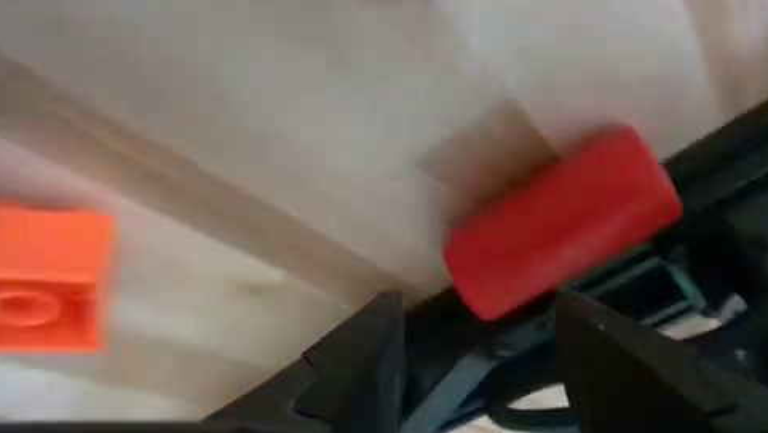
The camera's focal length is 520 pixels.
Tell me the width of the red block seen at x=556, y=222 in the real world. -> Maybe 34 millimetres.
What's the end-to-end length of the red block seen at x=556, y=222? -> Approximately 63 millimetres.
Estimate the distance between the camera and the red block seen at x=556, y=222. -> Somewhere near 138 millimetres.
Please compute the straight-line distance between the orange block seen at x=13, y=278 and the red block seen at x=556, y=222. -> I'd say 125 millimetres.
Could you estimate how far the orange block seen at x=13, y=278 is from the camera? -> The depth is 108 millimetres.
